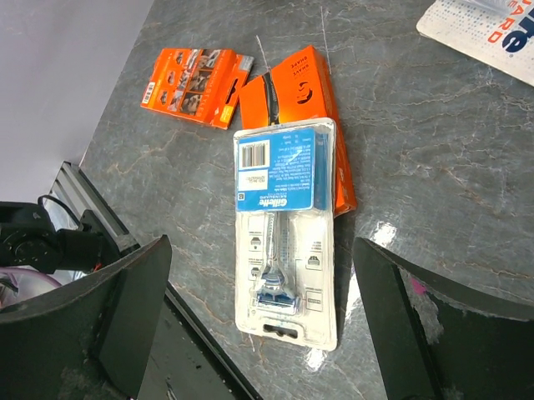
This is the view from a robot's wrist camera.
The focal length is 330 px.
The answer for where the orange Gillette pack @ x=195, y=83 is vertically in the image relative to the blister pack @ x=284, y=162 is up.
Along the camera's depth axis, the orange Gillette pack @ x=195, y=83 relative to the blister pack @ x=284, y=162 is farther.
The photo shows the blister pack @ x=284, y=162, relative to the orange Gillette pack @ x=195, y=83, on the right.
